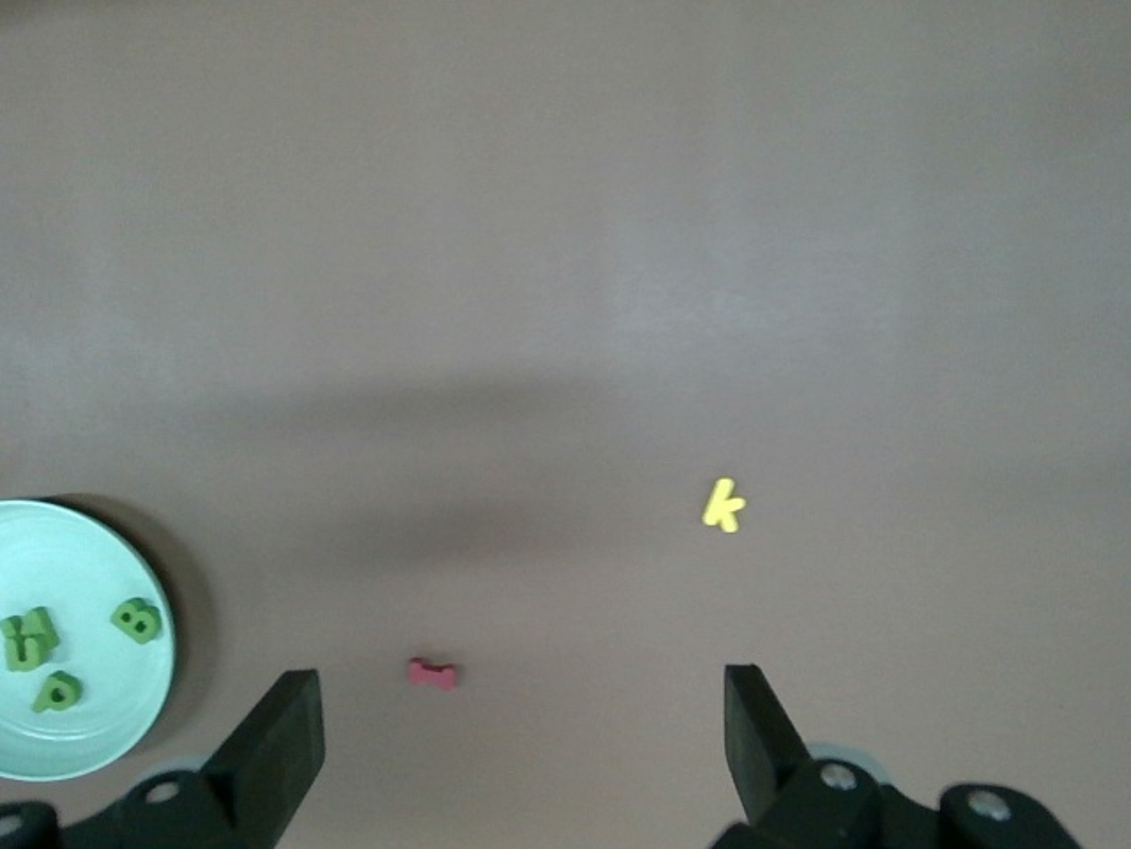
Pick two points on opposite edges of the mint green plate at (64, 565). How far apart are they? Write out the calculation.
Real size ≈ 17.8 cm
Opposite edges: (87, 517), (87, 772)
Apparent size = 772 - 517 = 255 px
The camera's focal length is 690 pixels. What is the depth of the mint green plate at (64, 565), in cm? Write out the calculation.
Depth = focal length · real size / apparent size = 690 · 17.8 / 255 = 48.2 cm
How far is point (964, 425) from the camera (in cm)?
45.2
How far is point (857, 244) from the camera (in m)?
0.442
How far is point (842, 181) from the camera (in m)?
0.438
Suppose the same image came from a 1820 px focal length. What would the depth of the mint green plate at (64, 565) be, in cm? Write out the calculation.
Depth = focal length · real size / apparent size = 1820 · 17.8 / 255 = 127.0 cm
